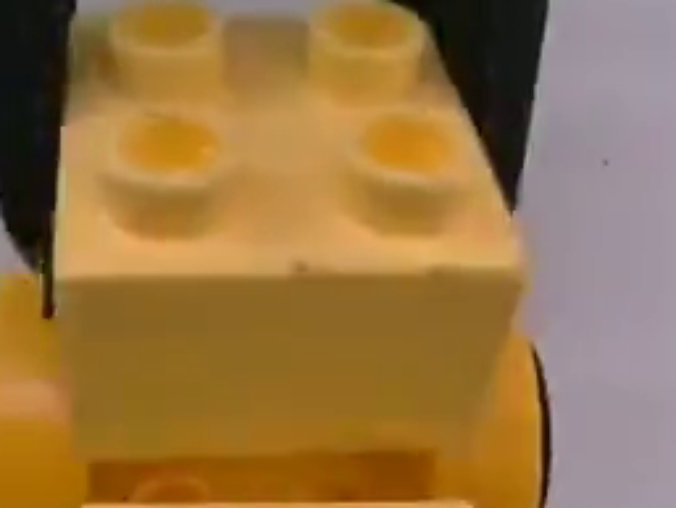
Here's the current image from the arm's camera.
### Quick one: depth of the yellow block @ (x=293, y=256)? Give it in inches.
3in, roughly.

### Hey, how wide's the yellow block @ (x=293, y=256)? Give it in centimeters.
I'd estimate 3cm.

